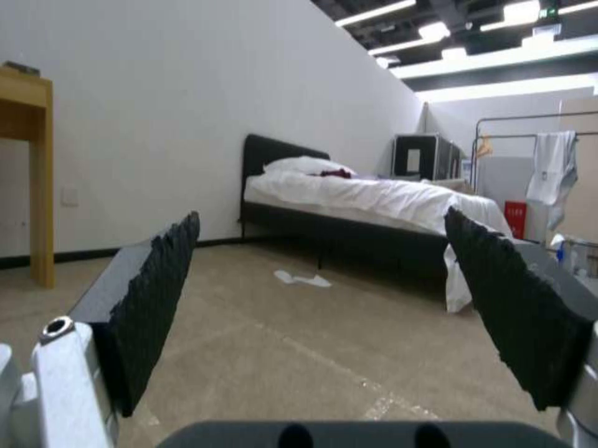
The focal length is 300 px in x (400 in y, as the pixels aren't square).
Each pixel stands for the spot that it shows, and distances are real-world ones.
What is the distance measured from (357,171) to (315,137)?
3.558 ft

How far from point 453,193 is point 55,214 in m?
2.43

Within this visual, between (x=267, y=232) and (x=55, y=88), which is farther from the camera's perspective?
(x=267, y=232)

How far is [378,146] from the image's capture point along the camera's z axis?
5036mm

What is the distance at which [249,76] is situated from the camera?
2934 mm

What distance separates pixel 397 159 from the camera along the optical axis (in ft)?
17.36

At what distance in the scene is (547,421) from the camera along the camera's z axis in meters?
0.92

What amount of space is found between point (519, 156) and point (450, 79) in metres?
3.48

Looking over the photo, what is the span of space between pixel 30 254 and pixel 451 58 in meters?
8.88

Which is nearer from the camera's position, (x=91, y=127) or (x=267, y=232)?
(x=91, y=127)

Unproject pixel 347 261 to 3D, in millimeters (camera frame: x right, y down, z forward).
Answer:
(423, 265, 2702)

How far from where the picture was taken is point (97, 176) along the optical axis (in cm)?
203.9

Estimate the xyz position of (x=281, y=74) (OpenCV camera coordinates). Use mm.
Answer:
(-206, -1181, 3240)

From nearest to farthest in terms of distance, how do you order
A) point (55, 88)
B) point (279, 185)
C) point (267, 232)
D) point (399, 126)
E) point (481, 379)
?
point (481, 379)
point (55, 88)
point (279, 185)
point (267, 232)
point (399, 126)

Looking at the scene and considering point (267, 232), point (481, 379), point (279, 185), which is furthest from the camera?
point (267, 232)

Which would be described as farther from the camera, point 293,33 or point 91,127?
point 293,33

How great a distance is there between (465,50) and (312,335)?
8.39 m

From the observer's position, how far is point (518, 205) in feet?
17.15

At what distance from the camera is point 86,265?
1.89 meters

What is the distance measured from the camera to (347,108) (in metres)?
4.27

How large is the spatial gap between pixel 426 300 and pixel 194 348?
1421 millimetres

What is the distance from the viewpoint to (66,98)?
1.89m

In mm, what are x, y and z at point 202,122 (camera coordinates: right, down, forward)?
(-844, -639, 2594)
